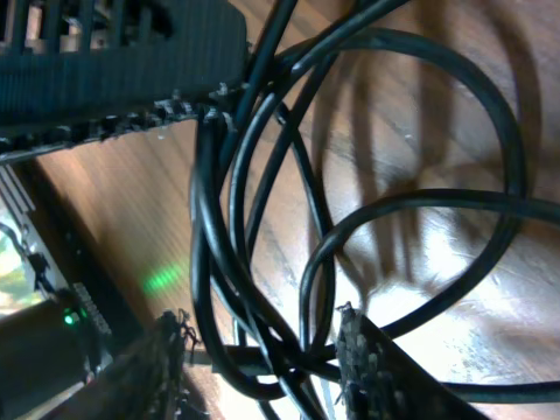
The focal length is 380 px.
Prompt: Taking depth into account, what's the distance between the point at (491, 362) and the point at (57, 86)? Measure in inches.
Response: about 5.2 inches

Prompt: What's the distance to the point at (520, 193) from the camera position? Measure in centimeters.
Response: about 9.8 centimeters

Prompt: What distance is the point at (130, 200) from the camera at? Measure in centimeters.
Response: about 22.8 centimeters

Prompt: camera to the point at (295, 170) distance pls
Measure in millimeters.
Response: about 143 millimeters

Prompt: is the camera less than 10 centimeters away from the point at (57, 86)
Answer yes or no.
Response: yes

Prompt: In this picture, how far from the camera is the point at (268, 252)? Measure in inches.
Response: about 6.4 inches

